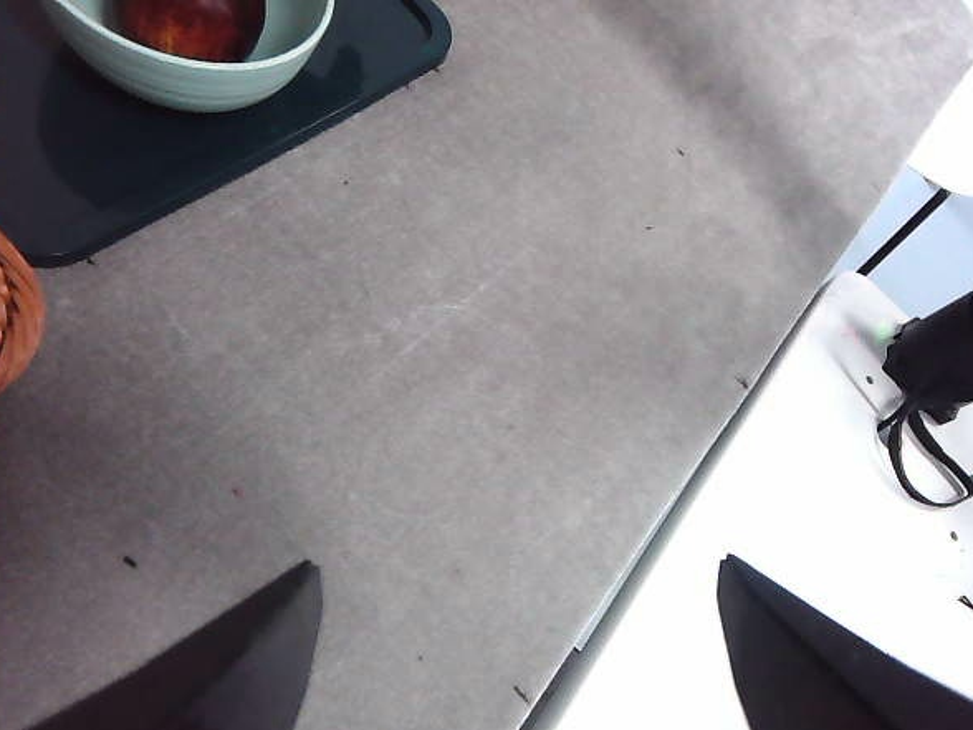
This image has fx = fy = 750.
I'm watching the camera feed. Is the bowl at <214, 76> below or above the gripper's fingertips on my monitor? above
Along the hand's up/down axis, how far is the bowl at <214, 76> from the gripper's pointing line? 3.4 inches up
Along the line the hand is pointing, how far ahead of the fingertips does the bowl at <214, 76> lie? 8.6 inches
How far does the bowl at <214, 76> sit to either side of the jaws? 4.8 inches left
